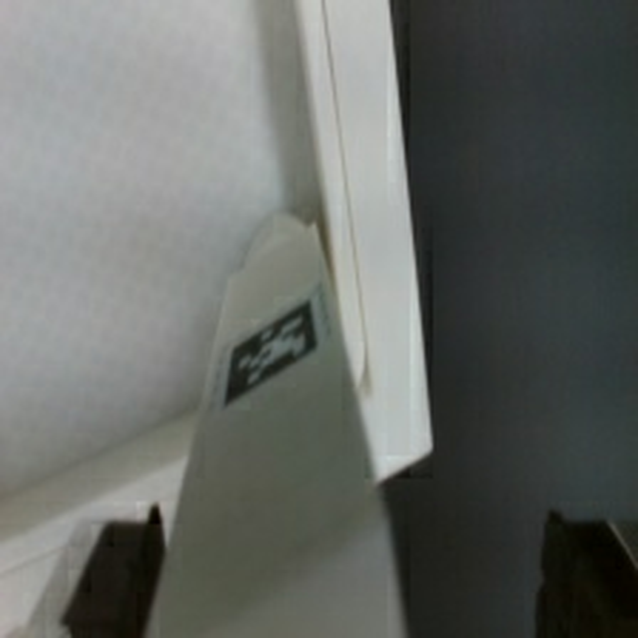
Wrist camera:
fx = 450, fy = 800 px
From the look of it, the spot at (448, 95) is 18.4cm from the camera.
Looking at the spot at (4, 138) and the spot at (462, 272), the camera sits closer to the spot at (4, 138).
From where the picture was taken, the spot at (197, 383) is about 18.4cm away.
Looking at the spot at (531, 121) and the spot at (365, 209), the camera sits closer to the spot at (365, 209).
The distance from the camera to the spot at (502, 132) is 19.0cm.
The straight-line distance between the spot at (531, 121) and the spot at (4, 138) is 20.4cm.
